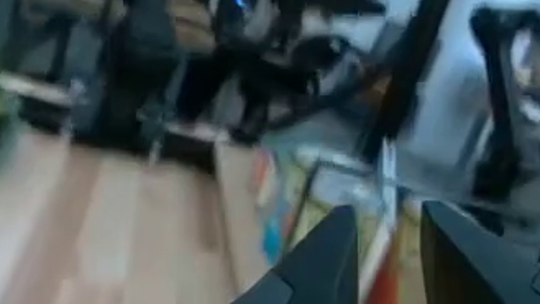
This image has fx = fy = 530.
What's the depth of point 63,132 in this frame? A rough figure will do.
714mm
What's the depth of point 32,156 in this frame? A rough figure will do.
626mm
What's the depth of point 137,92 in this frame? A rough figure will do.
720mm
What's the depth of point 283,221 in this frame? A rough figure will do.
463mm
